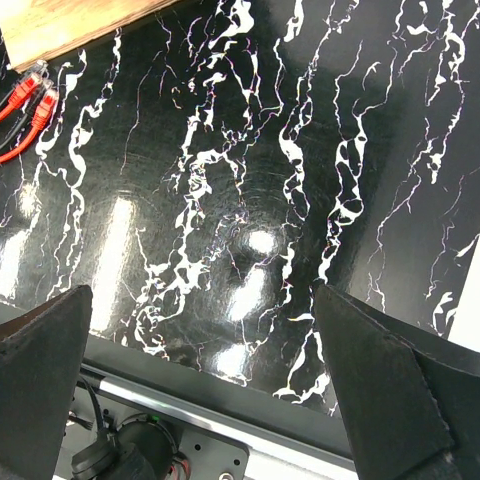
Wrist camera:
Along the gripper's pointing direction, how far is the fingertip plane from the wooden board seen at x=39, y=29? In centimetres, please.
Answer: 36.0 centimetres
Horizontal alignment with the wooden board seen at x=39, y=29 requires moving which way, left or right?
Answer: Left
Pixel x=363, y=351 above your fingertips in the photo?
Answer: No
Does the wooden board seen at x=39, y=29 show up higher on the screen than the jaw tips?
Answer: Yes
